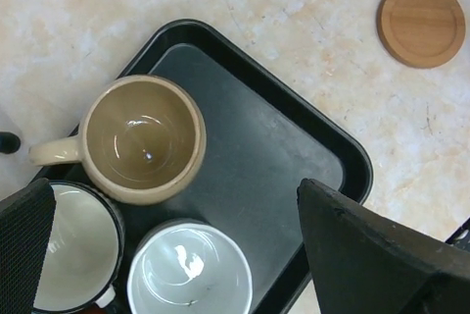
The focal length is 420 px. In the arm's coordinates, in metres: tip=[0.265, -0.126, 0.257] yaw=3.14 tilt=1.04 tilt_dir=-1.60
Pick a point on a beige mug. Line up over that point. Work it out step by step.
Beige mug: at (138, 144)
Going straight down, the gripper lands at: (167, 200)
Error right in the image ≈ -0.024 m
Error up in the image ≈ 0.049 m
Image right, in the arm's axes = (cos(yaw), sin(yaw)) = (cos(3.14), sin(3.14)) = (-1.000, 0.002)
Image up, in the arm's axes = (-sin(yaw), cos(yaw)) = (-0.002, -1.000)
Move = error right · image right + error up · image up = -0.024 · (-1.000, 0.002) + 0.049 · (-0.002, -1.000) = (0.024, -0.049) m
Target = tip + move = (0.265, -0.126) + (0.024, -0.049) = (0.289, -0.175) m
Length of the move = √(0.024² + (-0.049)²) = 0.055 m
Lined up before moving (within 0.02 m)? 0.055 ≥ 0.02, so no
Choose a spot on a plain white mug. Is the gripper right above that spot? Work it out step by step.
Plain white mug: at (190, 277)
Going straight down, the gripper lands at: (167, 200)
Error right in the image ≈ 0.022 m
Error up in the image ≈ -0.065 m
Image right, in the arm's axes = (cos(yaw), sin(yaw)) = (cos(3.14), sin(3.14)) = (-1.000, 0.002)
Image up, in the arm's axes = (-sin(yaw), cos(yaw)) = (-0.002, -1.000)
Move = error right · image right + error up · image up = 0.022 · (-1.000, 0.002) + (-0.065) · (-0.002, -1.000) = (-0.022, 0.065) m
Target = tip + move = (0.265, -0.126) + (-0.022, 0.065) = (0.243, -0.061) m
Length of the move = √((-0.022)² + 0.065²) = 0.069 m
Lined up (within 0.02 m)? 0.069 ≥ 0.02, so no
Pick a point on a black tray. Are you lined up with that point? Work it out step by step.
Black tray: at (276, 144)
Going straight down, the gripper lands at: (167, 200)
Error right in the image ≈ 0.105 m
Error up in the image ≈ 0.054 m
Image right, in the arm's axes = (cos(yaw), sin(yaw)) = (cos(3.14), sin(3.14)) = (-1.000, 0.002)
Image up, in the arm's axes = (-sin(yaw), cos(yaw)) = (-0.002, -1.000)
Move = error right · image right + error up · image up = 0.105 · (-1.000, 0.002) + 0.054 · (-0.002, -1.000) = (-0.105, -0.054) m
Target = tip + move = (0.265, -0.126) + (-0.105, -0.054) = (0.160, -0.180) m
Length of the move = √((-0.105)² + (-0.054)²) = 0.118 m
Lined up (within 0.02 m)? 0.118 ≥ 0.02, so no
